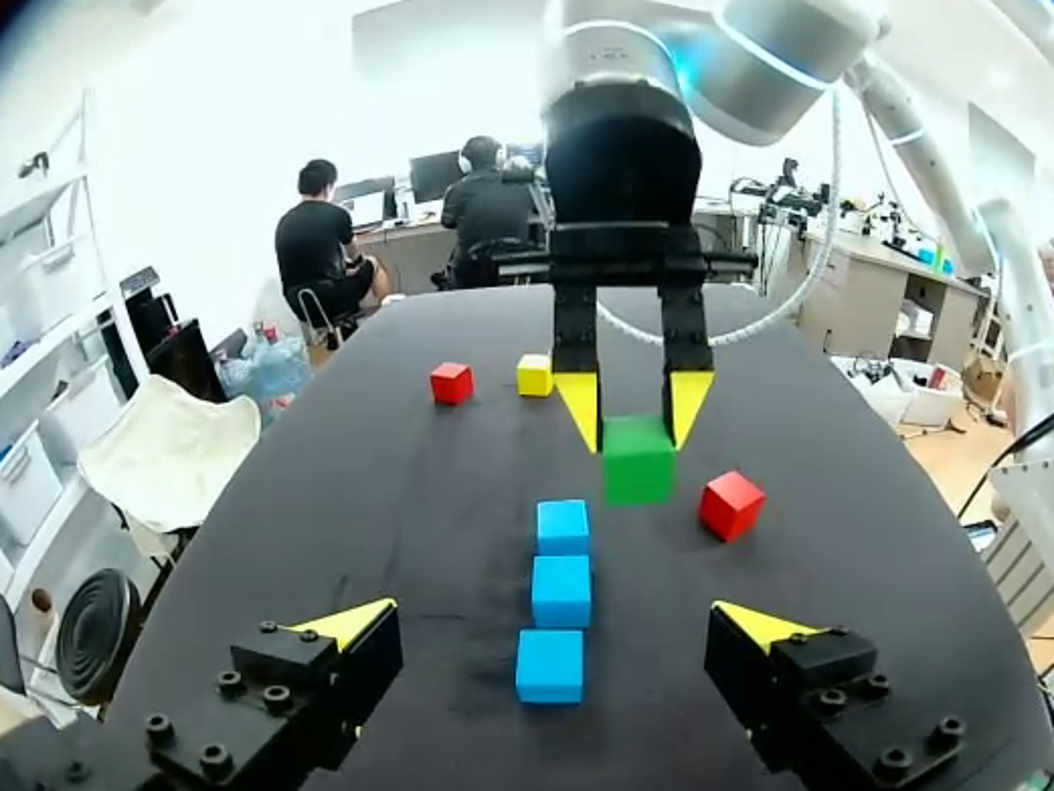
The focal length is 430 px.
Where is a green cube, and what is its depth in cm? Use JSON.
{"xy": [638, 444], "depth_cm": 18.3}
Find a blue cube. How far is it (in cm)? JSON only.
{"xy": [553, 656], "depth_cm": 18.3}
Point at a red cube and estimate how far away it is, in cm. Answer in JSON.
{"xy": [731, 502], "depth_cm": 25.1}
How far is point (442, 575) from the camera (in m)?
0.258
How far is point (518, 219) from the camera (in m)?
1.740
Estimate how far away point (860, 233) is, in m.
2.002
